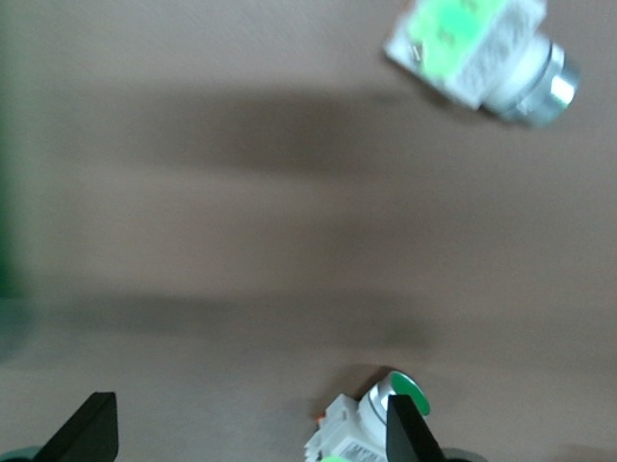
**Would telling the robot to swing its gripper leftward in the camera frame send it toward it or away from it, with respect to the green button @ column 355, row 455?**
away from it

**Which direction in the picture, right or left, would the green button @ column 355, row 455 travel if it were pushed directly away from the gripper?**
right

